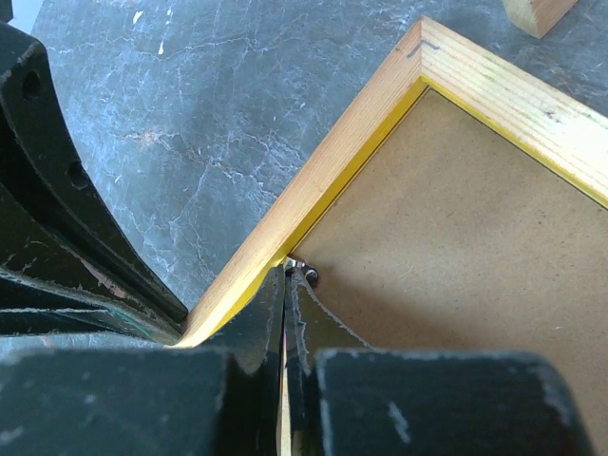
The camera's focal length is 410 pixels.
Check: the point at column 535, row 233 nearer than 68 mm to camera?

No

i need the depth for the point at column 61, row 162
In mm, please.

Around 119 mm

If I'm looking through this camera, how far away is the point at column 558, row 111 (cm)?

Around 10.5 cm

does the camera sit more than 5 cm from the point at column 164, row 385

No

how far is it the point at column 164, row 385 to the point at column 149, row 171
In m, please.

Around 0.227 m

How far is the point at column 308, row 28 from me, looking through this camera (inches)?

Around 7.2 in

